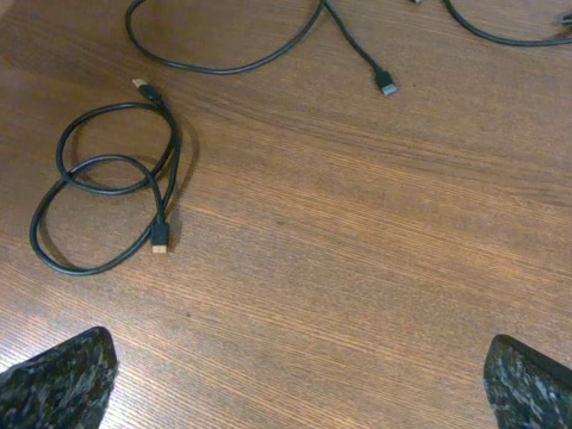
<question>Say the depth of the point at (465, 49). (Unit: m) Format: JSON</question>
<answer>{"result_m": 0.404}</answer>
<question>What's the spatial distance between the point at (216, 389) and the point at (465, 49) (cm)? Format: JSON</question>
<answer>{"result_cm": 41.3}</answer>
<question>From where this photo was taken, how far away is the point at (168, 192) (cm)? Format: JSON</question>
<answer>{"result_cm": 37.5}</answer>
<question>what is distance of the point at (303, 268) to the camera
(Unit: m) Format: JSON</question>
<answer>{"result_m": 0.337}</answer>
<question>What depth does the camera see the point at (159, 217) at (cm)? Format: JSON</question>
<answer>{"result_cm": 35.8}</answer>
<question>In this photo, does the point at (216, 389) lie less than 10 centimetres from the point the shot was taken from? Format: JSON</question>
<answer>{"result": false}</answer>
